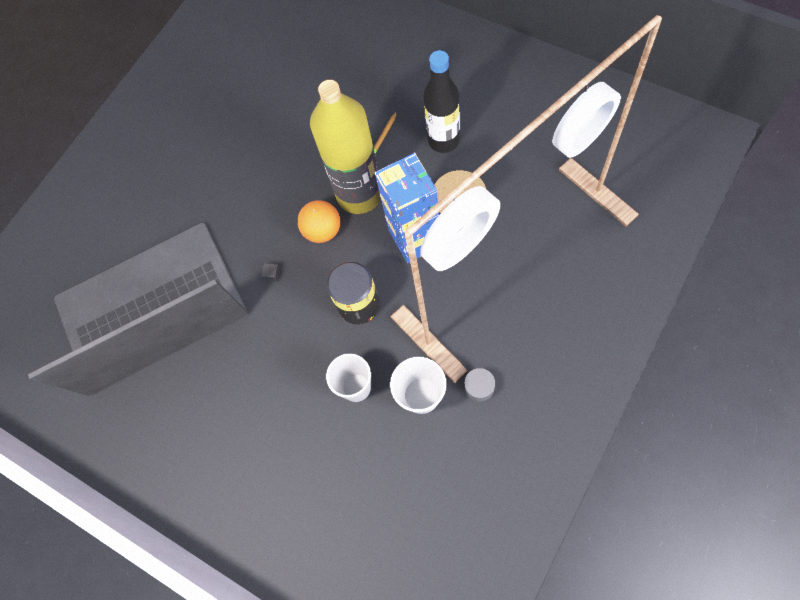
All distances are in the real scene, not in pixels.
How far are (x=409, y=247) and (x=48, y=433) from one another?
779 mm

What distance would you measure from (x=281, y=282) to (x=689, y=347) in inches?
45.76

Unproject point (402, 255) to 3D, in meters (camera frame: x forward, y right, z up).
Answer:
(1.273, 0.004, 0.079)

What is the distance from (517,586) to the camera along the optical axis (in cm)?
107.0

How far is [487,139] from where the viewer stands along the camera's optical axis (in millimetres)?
1339

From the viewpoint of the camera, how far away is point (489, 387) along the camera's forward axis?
3.775 feet

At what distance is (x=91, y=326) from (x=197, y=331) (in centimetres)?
21.2

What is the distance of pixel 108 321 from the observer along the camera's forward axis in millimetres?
1266

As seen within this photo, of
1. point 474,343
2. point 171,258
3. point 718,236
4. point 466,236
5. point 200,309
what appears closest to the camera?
point 466,236

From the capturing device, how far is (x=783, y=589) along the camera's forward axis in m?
1.673

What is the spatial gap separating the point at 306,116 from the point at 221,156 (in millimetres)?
182

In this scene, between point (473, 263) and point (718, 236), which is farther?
point (718, 236)

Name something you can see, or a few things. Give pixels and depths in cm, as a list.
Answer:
- laptop [136,298]: 127.8 cm
- bottle [346,149]: 110.8 cm

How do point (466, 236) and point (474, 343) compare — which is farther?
point (474, 343)

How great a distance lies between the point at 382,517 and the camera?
112.2cm

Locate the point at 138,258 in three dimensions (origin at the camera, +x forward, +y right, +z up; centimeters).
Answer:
(130.5, -47.7, 7.6)

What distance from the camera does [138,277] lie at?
1292 millimetres

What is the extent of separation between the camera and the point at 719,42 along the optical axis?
1187 millimetres
